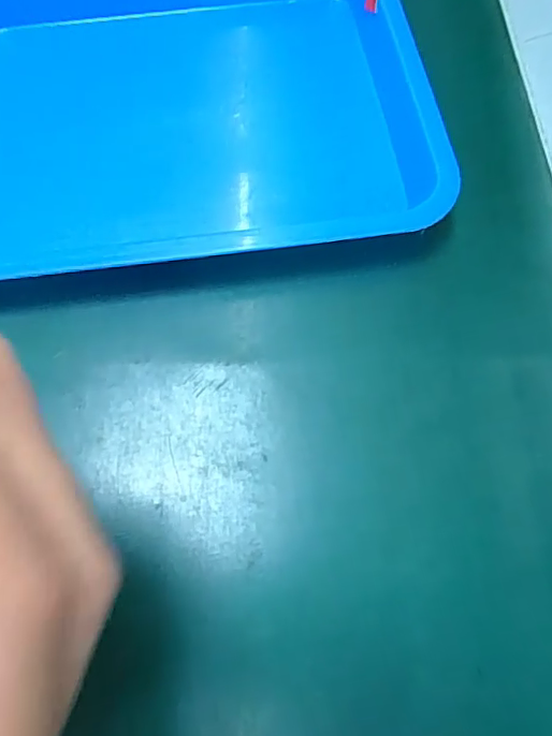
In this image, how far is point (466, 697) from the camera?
26.1 cm

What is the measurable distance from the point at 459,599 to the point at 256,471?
99mm

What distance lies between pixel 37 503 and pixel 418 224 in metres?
0.240

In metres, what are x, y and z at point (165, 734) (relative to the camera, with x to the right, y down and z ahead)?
(-0.043, 0.138, 0.251)

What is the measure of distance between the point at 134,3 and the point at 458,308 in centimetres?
28.4

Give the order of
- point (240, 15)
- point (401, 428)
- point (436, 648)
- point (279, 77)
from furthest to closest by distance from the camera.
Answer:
point (279, 77) > point (240, 15) > point (401, 428) > point (436, 648)

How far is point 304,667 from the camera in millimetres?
262

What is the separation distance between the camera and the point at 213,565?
10.64 inches

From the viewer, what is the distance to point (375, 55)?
1.348ft

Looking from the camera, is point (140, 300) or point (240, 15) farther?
point (240, 15)

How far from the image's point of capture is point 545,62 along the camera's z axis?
0.374 m

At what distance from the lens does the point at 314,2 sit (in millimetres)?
385

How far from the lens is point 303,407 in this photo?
29.8 cm

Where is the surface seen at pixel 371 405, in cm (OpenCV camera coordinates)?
(4.6, 1.6, 30.1)

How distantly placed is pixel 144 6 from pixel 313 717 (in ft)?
1.318

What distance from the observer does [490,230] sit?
32.7 cm

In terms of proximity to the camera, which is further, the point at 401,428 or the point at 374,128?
the point at 374,128

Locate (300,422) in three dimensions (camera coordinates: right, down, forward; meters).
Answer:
(0.011, 0.024, 0.296)

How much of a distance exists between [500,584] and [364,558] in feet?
0.188

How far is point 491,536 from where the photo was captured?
0.282 meters

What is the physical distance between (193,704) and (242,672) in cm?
2.2

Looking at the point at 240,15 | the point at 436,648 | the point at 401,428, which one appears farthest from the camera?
the point at 240,15

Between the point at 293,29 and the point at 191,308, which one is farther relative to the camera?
the point at 293,29
